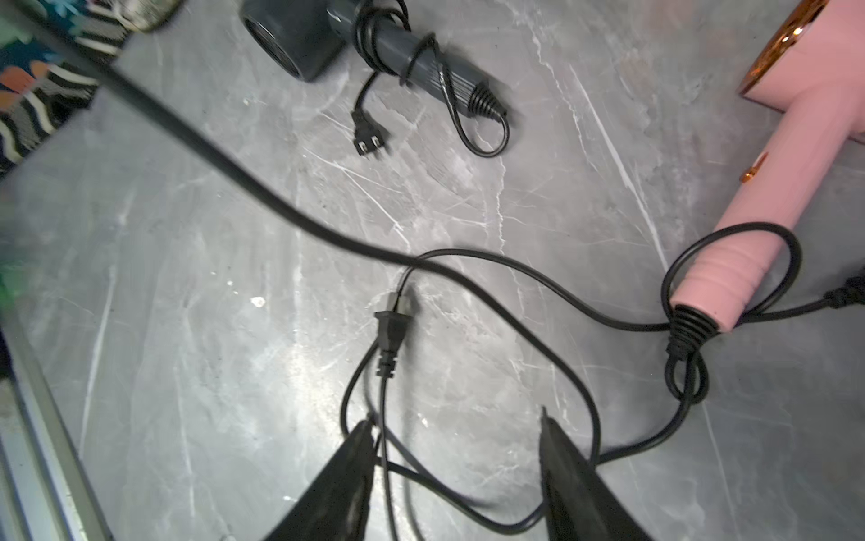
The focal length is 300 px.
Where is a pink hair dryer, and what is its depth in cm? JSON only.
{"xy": [797, 83], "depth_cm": 20.0}
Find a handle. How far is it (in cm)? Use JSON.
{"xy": [728, 271], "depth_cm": 18.3}
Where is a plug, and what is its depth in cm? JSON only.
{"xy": [367, 134], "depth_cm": 28.0}
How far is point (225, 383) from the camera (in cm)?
25.8
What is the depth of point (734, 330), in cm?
20.7
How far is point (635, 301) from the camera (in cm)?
22.1
